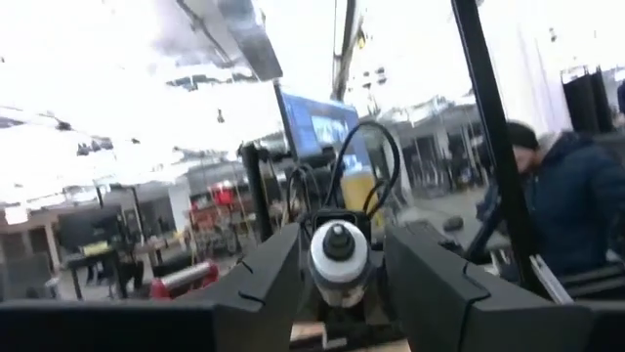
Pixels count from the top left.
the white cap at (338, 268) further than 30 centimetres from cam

no

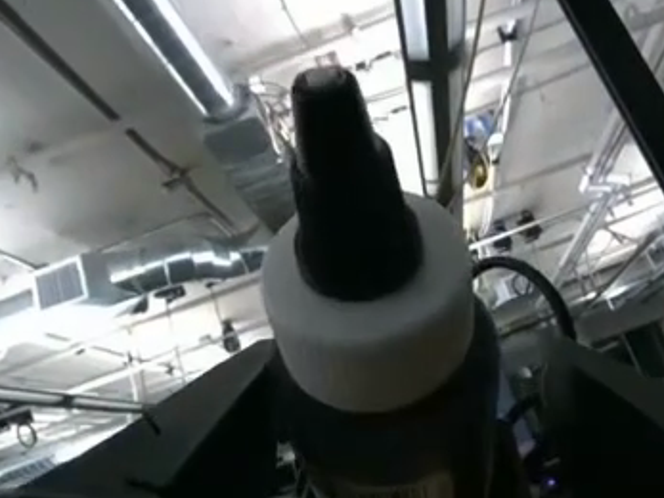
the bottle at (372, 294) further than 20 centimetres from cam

no

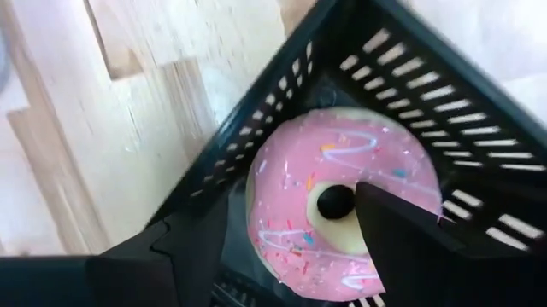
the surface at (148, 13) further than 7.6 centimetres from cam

yes

